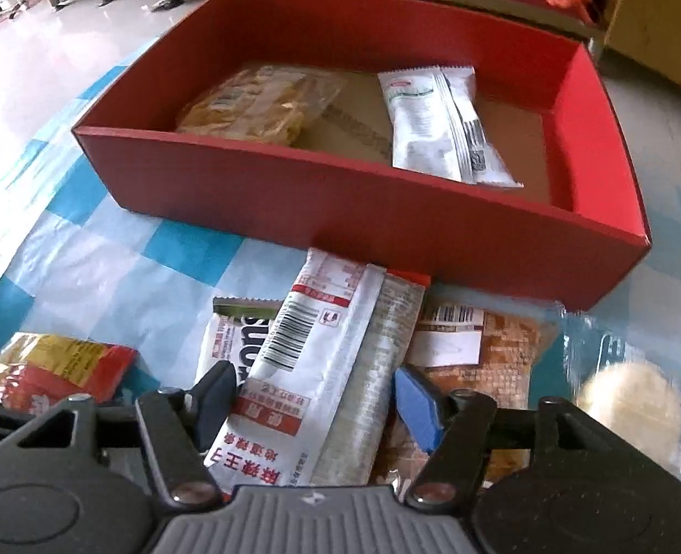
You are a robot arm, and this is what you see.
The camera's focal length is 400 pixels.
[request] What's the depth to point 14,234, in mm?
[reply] Point 14,234 sits about 220 mm away.
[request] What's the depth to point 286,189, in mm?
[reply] Point 286,189 sits about 168 mm away.
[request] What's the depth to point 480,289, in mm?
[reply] Point 480,289 sits about 187 mm away.
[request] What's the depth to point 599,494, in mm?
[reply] Point 599,494 sits about 49 mm away.
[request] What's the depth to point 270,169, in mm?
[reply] Point 270,169 sits about 159 mm away.
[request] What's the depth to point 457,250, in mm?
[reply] Point 457,250 sits about 170 mm away.
